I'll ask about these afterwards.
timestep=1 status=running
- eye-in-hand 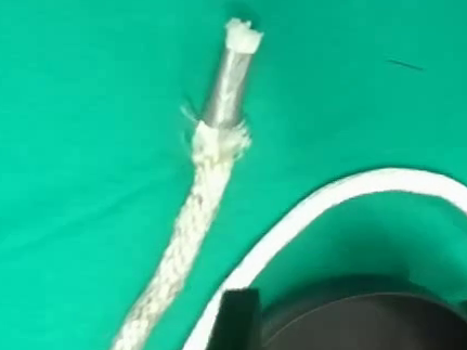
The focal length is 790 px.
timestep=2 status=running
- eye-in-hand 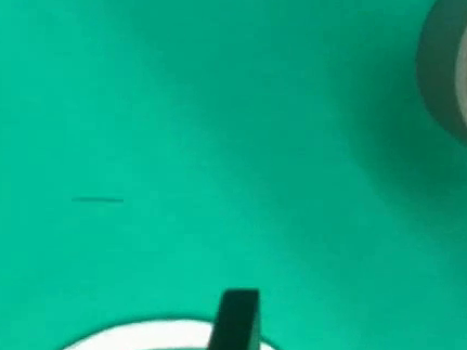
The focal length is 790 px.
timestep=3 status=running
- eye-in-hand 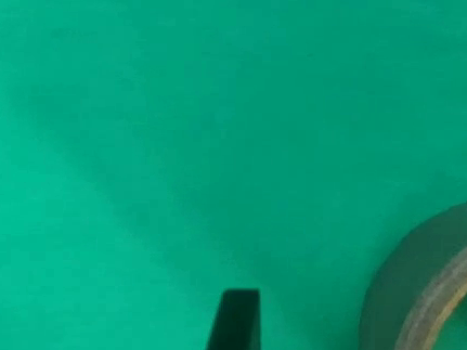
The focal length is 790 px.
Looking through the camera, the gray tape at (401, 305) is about 9in away.
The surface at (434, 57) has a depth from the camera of 10in.
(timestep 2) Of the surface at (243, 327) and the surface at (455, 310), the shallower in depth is the surface at (243, 327).
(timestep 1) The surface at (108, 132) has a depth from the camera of 18in.
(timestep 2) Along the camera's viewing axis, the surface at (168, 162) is 15in out.
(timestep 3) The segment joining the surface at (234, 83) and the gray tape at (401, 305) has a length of 4in.
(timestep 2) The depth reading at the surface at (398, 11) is 15in.
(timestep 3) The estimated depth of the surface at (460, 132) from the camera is 10in.
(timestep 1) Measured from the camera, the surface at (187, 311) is 20in away.
